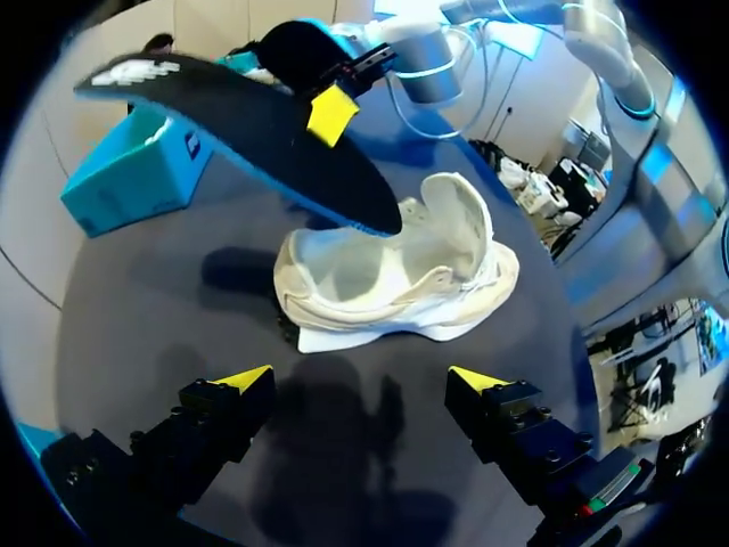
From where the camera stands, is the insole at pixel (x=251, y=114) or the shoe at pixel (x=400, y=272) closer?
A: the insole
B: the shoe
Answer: A: the insole
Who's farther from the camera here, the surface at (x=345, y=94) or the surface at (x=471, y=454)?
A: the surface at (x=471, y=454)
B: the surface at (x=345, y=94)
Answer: A: the surface at (x=471, y=454)
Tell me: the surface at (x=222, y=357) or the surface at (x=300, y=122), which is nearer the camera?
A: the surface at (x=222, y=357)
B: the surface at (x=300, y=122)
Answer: B: the surface at (x=300, y=122)
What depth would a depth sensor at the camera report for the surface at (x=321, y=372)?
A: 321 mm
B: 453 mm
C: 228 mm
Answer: C: 228 mm
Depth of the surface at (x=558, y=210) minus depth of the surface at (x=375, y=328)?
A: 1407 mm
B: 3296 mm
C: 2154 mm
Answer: A: 1407 mm
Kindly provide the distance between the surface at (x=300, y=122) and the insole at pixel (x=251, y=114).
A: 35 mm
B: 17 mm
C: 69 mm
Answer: A: 35 mm
